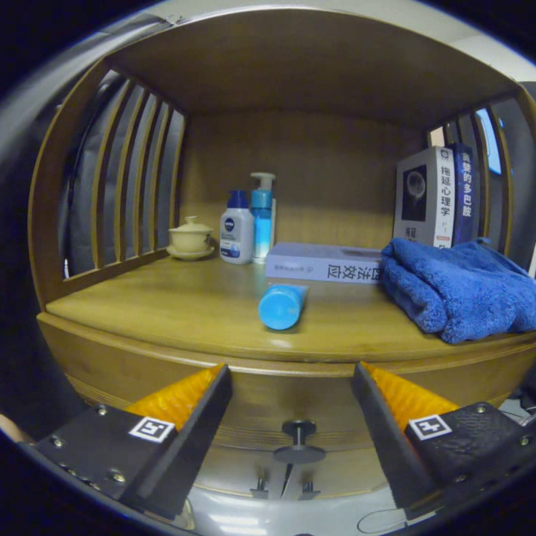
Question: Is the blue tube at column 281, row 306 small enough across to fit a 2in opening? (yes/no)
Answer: yes

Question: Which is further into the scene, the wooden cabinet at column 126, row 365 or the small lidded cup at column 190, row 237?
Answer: The small lidded cup is farther.

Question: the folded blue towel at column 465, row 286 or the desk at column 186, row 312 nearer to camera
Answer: The folded blue towel is nearer the lens.

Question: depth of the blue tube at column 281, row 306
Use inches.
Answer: Close to 7.0in.

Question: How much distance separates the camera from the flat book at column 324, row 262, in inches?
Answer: Roughly 12.8in.

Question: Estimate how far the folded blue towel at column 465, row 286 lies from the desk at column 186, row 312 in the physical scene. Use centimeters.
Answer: Looks like 23.9cm.

